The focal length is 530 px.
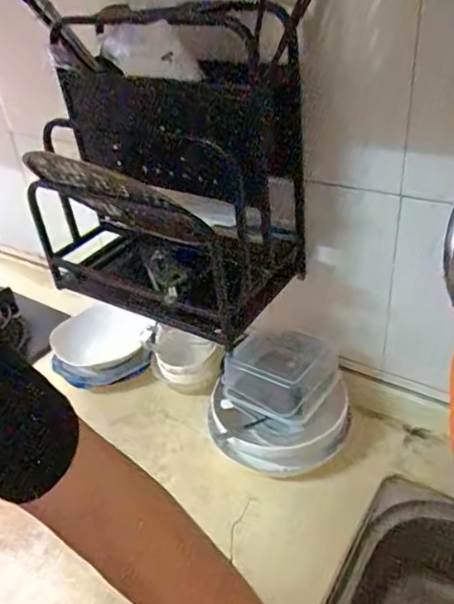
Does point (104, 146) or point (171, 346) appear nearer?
point (104, 146)

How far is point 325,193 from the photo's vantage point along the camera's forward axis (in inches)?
29.69

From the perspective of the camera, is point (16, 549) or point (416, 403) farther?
point (416, 403)

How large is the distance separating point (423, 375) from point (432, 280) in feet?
0.53

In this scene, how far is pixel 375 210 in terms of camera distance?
0.72 meters

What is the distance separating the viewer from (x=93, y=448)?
0.37 metres

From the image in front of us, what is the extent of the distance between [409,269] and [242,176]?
10.63 inches

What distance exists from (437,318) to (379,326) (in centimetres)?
9.1

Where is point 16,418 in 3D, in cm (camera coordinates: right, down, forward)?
(-13.6, 7.5, 34.5)

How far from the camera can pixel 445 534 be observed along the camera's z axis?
75.0 cm

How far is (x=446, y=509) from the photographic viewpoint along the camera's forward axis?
2.448 ft

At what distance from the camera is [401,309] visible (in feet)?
2.60

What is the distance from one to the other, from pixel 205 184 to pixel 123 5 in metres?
0.25

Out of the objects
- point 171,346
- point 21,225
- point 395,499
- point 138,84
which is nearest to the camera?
point 138,84

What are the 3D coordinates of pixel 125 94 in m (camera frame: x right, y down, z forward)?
(-0.139, -0.284, 0.719)

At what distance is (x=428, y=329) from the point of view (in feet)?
2.55

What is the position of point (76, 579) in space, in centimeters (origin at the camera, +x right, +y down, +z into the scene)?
(-19.1, 35.3, 68.1)

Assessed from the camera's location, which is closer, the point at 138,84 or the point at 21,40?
the point at 138,84

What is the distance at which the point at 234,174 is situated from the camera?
2.310 feet

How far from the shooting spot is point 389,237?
73.4cm

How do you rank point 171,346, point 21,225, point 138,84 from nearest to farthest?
point 138,84 → point 171,346 → point 21,225

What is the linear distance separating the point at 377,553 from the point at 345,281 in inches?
15.92

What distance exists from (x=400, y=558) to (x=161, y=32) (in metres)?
0.78
